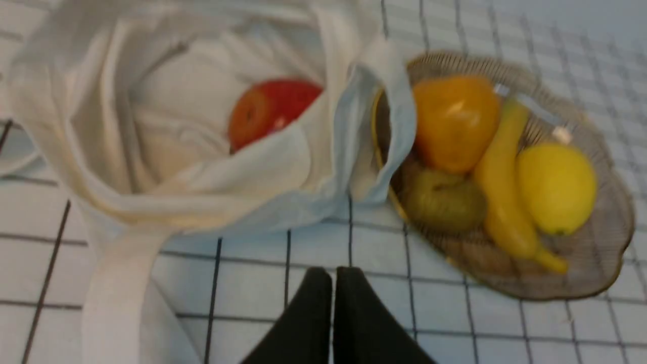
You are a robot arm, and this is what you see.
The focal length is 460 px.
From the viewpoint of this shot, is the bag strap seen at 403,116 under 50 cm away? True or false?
true
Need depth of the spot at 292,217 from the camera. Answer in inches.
The spot at 292,217 sits about 10 in away.
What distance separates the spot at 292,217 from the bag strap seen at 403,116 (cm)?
It comes to 8 cm.
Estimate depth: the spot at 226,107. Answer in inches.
About 13 in from the camera.
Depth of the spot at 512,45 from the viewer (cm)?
I'd say 54 cm.
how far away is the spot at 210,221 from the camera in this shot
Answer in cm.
24 cm, roughly.
